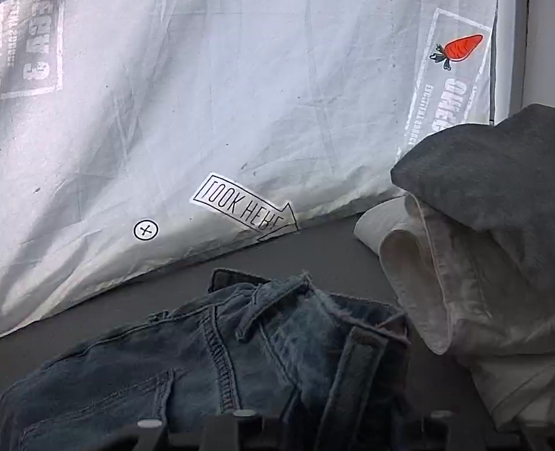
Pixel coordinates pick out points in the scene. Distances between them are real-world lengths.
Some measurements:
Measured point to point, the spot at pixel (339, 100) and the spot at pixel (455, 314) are thirty centimetres apart.
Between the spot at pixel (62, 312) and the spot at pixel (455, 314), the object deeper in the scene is the spot at pixel (62, 312).
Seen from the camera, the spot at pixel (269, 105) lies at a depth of forty-eight centimetres.
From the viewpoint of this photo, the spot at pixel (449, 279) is thirty-three centimetres away.
